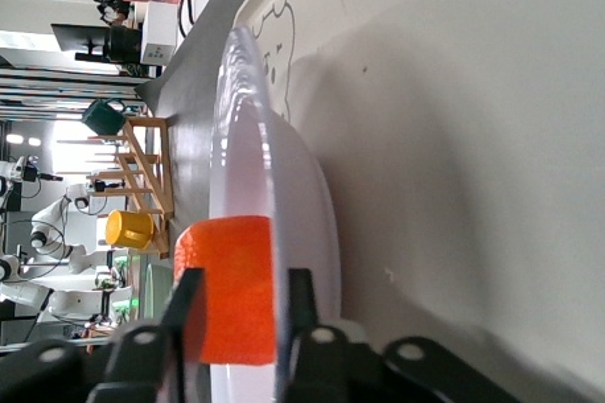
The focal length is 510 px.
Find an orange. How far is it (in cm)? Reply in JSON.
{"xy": [226, 288], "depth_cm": 19.8}
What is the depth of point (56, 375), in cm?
10.5
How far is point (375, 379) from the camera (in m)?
0.11
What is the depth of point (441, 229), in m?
0.15
